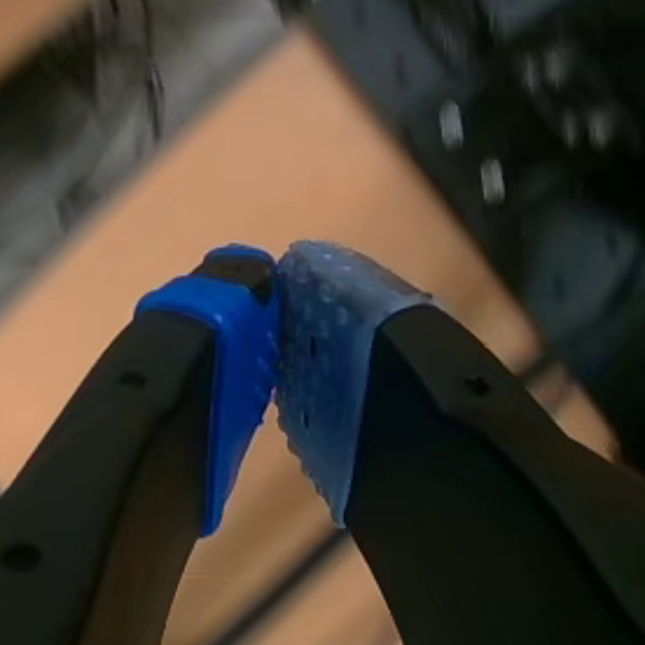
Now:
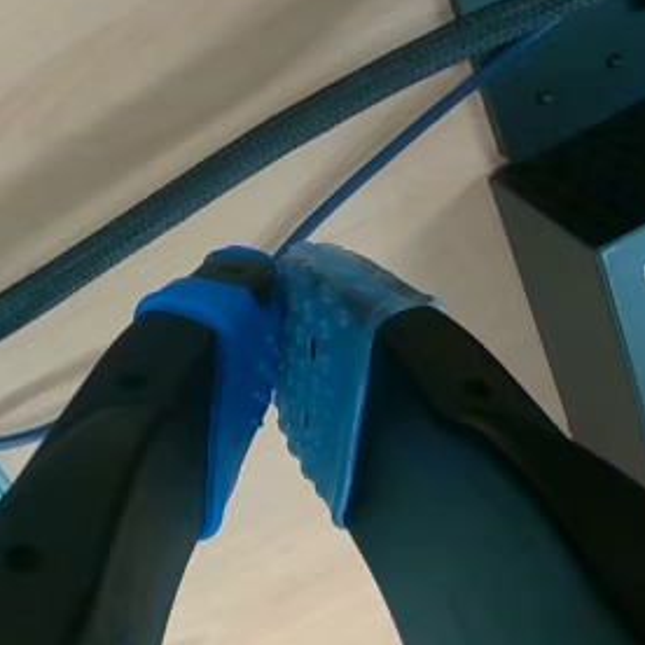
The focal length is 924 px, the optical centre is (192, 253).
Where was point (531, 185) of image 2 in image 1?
out of view
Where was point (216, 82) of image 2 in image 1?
hidden
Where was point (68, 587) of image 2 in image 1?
on the gripper
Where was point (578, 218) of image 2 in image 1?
out of view
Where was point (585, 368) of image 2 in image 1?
out of view
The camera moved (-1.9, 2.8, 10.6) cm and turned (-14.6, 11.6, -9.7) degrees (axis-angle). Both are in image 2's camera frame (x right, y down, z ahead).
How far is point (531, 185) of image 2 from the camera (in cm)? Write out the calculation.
Match in image 1: out of view, so can't triangulate
Depth by eye ≈ 34.2 cm
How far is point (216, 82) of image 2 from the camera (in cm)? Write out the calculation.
Match in image 1: hidden, so can't triangulate
Depth by eye ≈ 32.9 cm
